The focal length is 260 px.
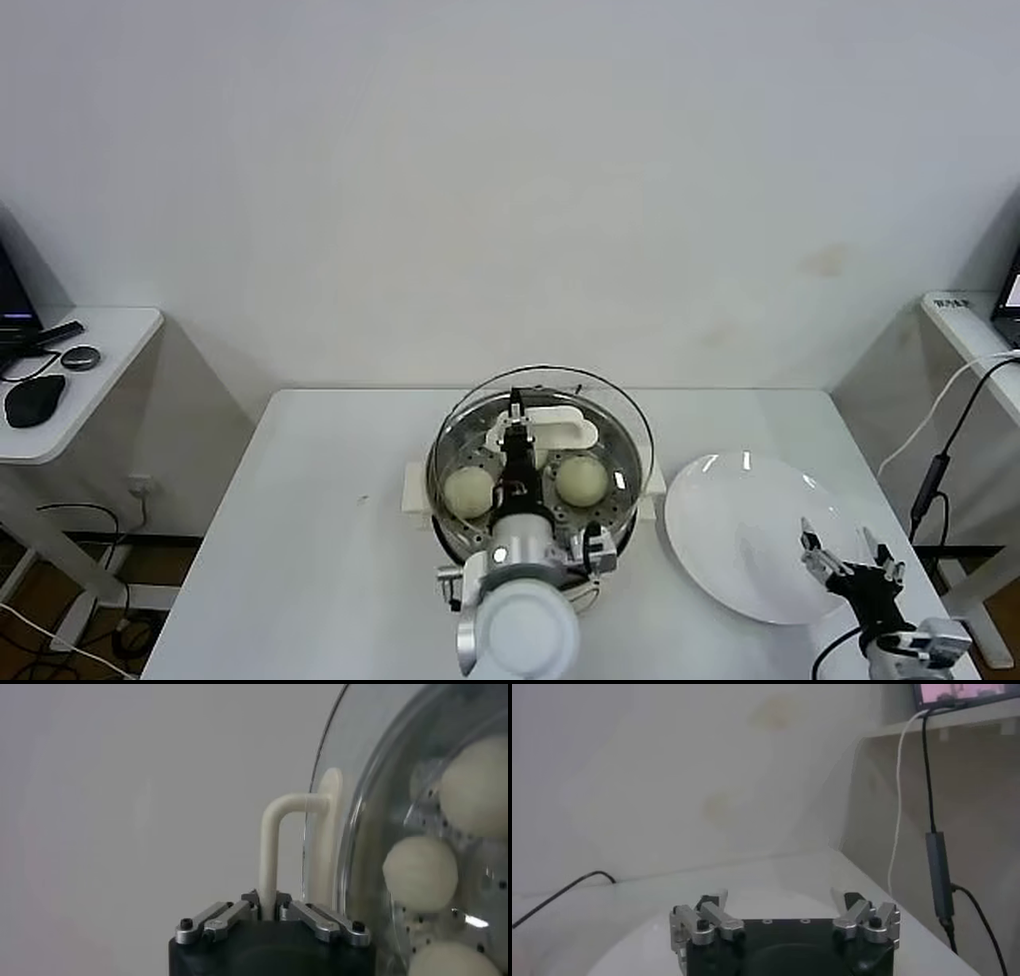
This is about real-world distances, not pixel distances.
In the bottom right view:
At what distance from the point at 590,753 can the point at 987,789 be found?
0.92 metres

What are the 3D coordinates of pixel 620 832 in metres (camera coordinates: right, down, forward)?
(-0.328, -0.005, 0.576)

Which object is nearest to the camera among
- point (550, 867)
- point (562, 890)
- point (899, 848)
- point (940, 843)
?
point (940, 843)

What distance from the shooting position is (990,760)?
2.062ft

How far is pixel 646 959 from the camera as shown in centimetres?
33.4

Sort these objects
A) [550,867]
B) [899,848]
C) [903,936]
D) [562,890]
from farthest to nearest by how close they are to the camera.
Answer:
[899,848]
[550,867]
[562,890]
[903,936]

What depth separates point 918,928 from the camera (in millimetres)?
344

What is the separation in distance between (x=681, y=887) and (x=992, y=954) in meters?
0.90

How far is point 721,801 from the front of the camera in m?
0.59

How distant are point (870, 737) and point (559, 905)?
29.30 inches

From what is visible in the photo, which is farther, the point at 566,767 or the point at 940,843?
the point at 566,767

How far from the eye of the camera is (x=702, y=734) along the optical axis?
0.55 m

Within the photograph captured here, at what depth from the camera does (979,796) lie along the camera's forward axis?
65.3cm

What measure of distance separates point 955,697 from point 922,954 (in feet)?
1.71

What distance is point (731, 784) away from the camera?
58.2cm

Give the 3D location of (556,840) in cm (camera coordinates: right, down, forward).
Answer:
(-46.3, 1.1, 56.5)

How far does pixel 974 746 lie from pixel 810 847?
18.05 inches

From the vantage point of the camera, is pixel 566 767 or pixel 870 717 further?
pixel 870 717

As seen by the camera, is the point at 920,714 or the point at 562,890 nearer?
the point at 920,714

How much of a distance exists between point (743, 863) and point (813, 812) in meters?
0.20

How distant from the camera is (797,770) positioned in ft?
1.95

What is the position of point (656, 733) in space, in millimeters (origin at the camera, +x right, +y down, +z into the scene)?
(-229, -208, 534)

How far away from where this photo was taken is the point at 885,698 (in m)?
0.59
